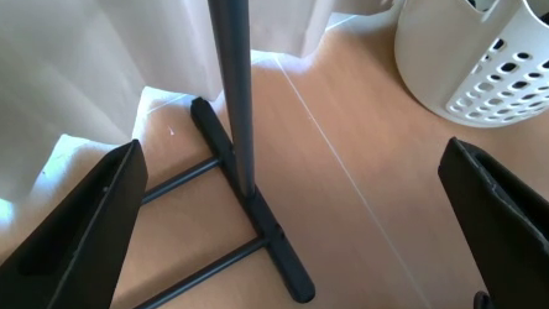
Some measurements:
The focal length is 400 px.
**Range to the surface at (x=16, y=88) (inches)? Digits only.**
20.7

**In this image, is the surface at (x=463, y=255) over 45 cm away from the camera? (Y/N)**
Y

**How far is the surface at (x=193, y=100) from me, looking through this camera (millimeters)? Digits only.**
759

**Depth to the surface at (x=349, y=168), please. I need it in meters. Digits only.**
0.762

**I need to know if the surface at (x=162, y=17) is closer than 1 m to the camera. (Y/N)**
Y

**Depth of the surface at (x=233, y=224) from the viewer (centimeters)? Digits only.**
71.6

